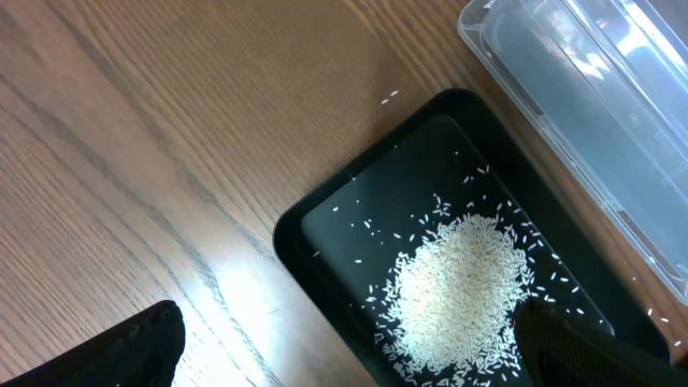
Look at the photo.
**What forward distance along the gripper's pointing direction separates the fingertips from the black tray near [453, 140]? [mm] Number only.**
210

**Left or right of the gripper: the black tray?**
right

